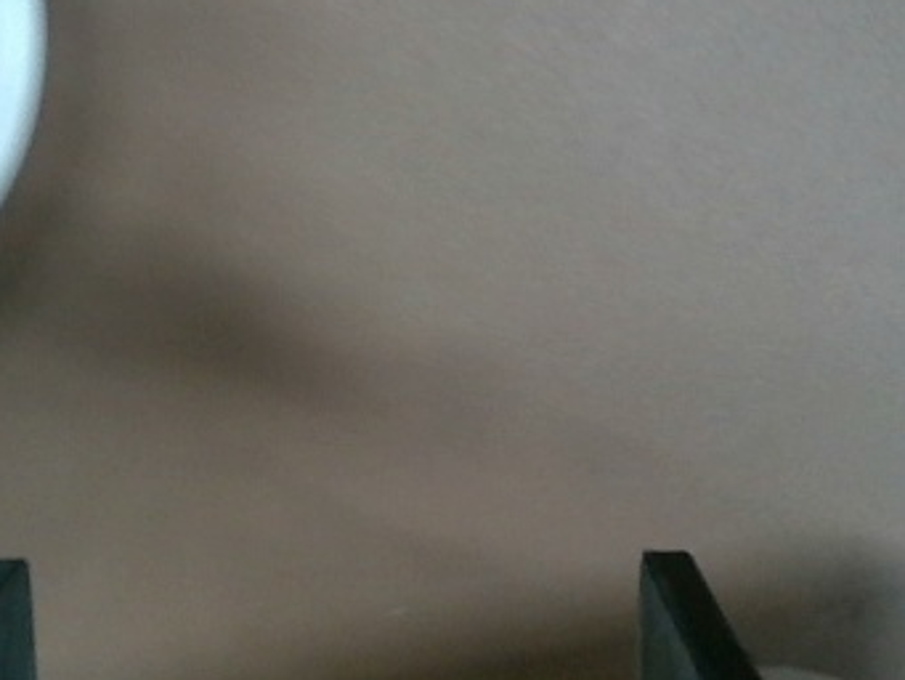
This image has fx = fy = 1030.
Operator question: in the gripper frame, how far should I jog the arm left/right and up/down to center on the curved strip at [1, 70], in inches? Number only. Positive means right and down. -2.7, -3.2
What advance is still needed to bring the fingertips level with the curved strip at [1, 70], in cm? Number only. 4.3
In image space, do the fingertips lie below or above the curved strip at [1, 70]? below
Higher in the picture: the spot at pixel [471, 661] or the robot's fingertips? the robot's fingertips
